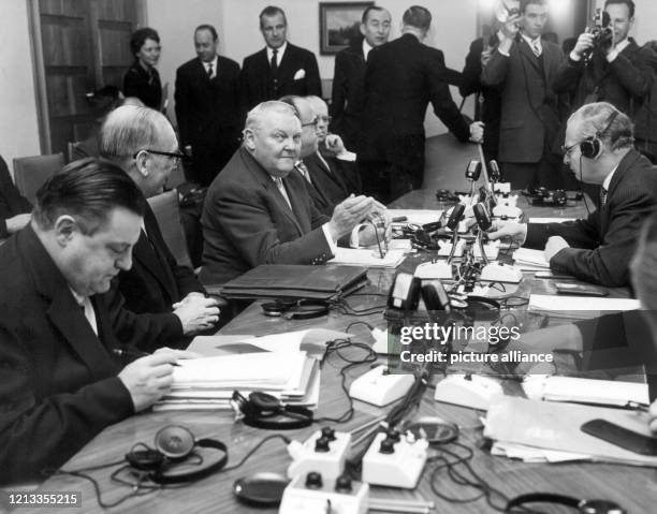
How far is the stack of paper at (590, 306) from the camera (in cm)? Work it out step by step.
Opposite edges: (528, 303), (639, 309)
Physical size across the view ≈ 32.2 cm
Size in the image = √((639 - 528)² + (309 - 303)²) = 111 px
Focal length ≈ 820 px
Depth = focal length × physical size / size in the image = 820 × 32.2 / 111 = 237.9 cm
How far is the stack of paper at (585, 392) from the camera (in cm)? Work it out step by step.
Opposite edges: (521, 385), (649, 396)
Physical size across the view ≈ 26.3 cm
Size in the image = √((649 - 521)² + (396 - 385)²) = 128 px
Depth = focal length × physical size / size in the image = 820 × 26.3 / 128 = 168.5 cm
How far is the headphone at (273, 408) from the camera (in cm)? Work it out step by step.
Opposite edges: (232, 405), (314, 419)
Physical size across the view ≈ 16.2 cm
Size in the image = √((314 - 232)² + (419 - 405)²) = 83 px
Depth = focal length × physical size / size in the image = 820 × 16.2 / 83 = 160.0 cm
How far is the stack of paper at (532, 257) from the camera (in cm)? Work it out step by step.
Opposite edges: (512, 258), (548, 263)
Physical size across the view ≈ 13.7 cm
Size in the image = √((548 - 512)² + (263 - 258)²) = 36 px
Depth = focal length × physical size / size in the image = 820 × 13.7 / 36 = 312.1 cm
